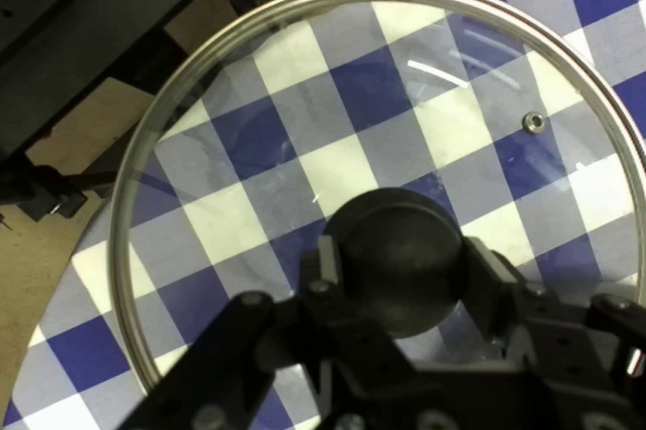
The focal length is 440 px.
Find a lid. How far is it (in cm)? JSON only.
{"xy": [340, 99], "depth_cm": 27.7}
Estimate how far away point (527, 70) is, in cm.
28.2
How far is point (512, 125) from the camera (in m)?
0.287
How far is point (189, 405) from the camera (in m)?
0.083
